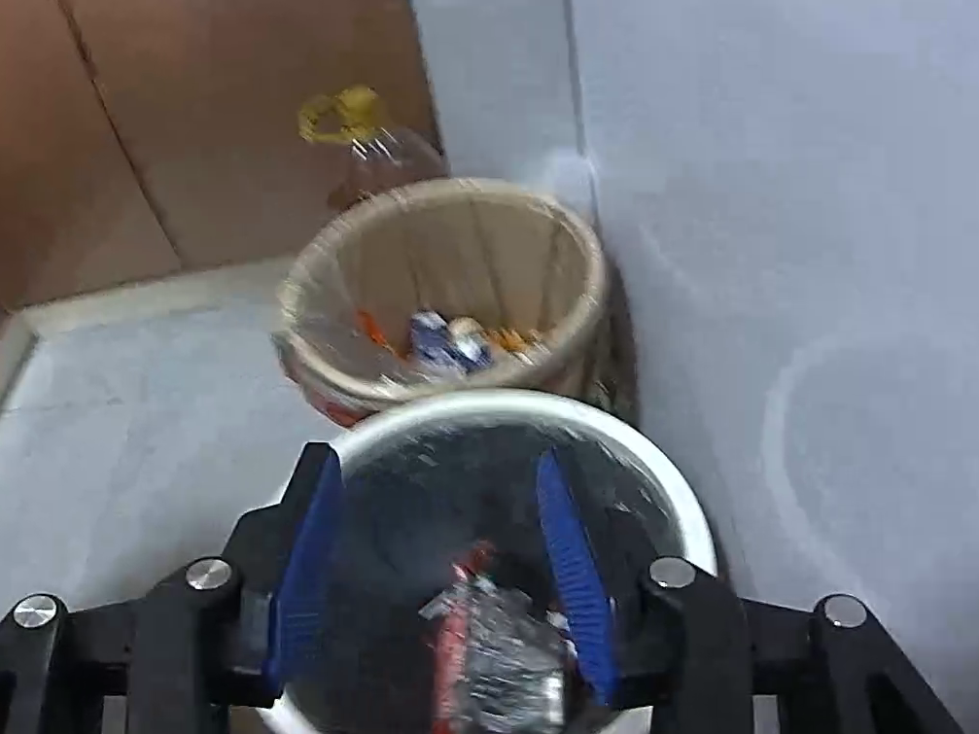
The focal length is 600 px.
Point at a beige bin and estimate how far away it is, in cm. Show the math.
Pixel: (576, 256)
Edges: (277, 317), (609, 275)
Size in the image = √((609 − 277)² + (317 − 275)²) = 335 px
Real size ≈ 27.9 cm
Depth = focal length × real size / size in the image = 600 × 27.9 / 335 = 50.0 cm
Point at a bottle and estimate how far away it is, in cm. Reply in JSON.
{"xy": [382, 149], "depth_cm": 68.7}
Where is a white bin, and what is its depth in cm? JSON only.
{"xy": [683, 508], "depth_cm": 27.9}
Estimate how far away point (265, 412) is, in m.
0.80
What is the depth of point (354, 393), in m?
0.43
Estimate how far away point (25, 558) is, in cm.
65.8
